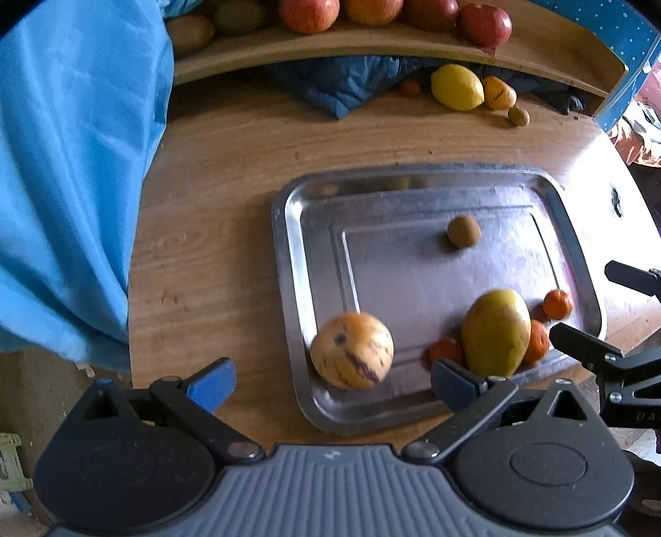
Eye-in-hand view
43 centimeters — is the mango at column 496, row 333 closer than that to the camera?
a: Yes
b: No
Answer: a
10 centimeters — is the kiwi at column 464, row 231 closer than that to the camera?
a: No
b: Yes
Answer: a
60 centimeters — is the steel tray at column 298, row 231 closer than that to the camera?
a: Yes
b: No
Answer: a
